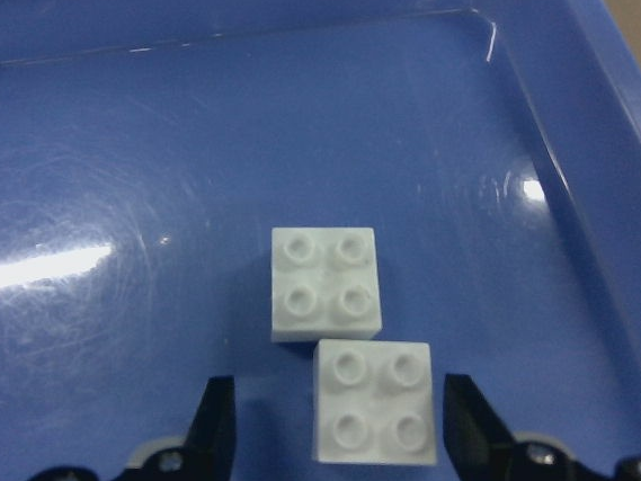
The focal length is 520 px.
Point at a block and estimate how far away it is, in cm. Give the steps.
Location: (326, 294)
Edge pixels: (326, 228), (326, 337)
Size in the image = 337 − 228 = 109 px
Actual size ≈ 3.3 cm
Depth = focal length × actual size ÷ size in the image = 520 × 3.3 ÷ 109 = 15.7 cm
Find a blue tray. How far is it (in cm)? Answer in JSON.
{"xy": [151, 105], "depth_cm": 20.3}
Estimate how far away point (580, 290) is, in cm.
18.1
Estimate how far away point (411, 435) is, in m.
0.143
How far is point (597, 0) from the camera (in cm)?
19.2
